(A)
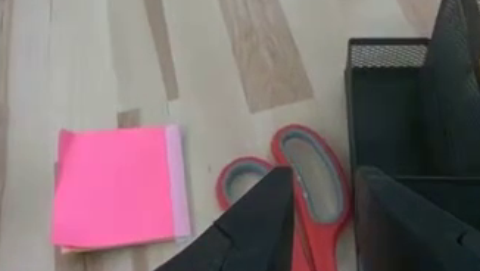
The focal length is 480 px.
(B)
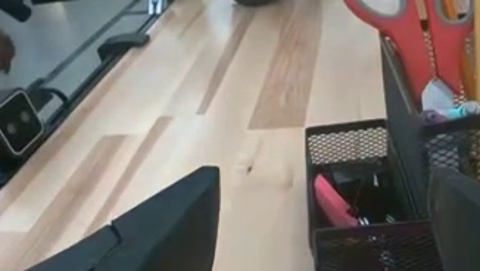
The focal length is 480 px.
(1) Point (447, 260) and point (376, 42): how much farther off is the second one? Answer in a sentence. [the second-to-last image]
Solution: Point (376, 42) is farther by 25.1 centimetres.
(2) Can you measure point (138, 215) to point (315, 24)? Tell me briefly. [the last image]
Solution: 49.2 centimetres or so.
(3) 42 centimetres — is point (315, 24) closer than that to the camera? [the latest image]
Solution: No
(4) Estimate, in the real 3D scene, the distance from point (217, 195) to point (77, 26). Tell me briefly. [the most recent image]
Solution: Looks like 66.5 centimetres.
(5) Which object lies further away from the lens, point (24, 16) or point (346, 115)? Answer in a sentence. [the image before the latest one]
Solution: Point (24, 16) is further away.
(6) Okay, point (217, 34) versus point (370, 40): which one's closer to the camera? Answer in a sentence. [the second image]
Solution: Point (370, 40) is nearer the lens.
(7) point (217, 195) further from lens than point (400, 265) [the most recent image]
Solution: No
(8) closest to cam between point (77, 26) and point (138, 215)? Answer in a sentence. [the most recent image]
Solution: Point (138, 215) is closer to the camera.
